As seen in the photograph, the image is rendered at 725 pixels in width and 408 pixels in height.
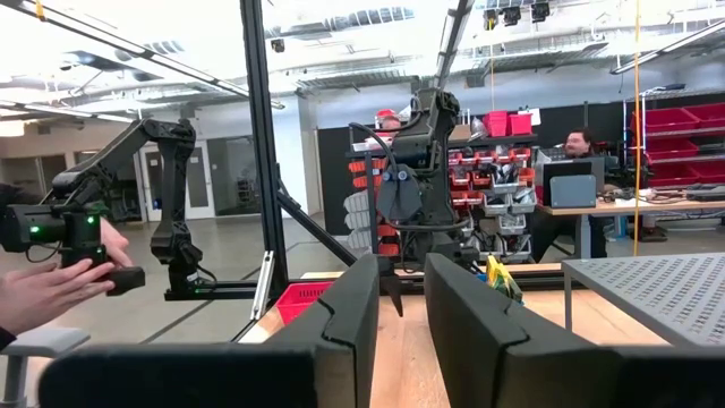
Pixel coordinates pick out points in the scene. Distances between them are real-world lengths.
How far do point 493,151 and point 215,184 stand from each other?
3.77 m

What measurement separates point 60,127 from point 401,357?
584.0cm

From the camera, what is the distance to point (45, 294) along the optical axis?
1.485ft

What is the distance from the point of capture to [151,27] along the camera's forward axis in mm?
3573

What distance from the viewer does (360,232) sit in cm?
308.6

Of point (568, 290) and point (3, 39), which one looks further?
point (3, 39)

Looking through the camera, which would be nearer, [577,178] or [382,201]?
[382,201]

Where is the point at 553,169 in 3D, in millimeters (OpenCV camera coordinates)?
(1095, -216, 2165)

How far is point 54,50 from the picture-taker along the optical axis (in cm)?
359.1

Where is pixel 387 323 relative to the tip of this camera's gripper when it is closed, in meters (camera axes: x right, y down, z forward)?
(0.025, 0.187, 0.536)

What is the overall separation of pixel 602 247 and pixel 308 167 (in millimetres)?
3487

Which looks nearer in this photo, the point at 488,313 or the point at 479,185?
the point at 488,313

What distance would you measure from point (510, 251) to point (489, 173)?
20.29 inches

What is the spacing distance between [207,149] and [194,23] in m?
1.68

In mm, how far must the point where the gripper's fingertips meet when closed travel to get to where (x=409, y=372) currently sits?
432

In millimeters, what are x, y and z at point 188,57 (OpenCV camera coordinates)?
(-2000, -1663, 4088)

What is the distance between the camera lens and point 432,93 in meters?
0.68

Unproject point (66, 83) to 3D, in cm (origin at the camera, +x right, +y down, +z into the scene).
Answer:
(-344.5, -140.4, 416.8)

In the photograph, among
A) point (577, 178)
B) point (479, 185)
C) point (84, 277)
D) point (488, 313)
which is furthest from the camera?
point (479, 185)

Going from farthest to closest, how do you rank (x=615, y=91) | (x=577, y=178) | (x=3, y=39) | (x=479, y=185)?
(x=615, y=91) → (x=3, y=39) → (x=479, y=185) → (x=577, y=178)

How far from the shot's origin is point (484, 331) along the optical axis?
0.214 ft

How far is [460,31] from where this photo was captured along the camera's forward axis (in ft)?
10.54

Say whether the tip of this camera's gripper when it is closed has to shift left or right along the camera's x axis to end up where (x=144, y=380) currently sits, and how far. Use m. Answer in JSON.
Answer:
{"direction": "left", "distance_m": 0.032}

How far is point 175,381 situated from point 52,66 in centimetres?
526.5

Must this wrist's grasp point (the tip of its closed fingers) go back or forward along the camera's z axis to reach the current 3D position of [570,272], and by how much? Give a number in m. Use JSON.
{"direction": "forward", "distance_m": 0.338}

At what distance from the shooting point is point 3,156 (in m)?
4.62

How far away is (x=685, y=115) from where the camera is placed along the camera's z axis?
3454 millimetres
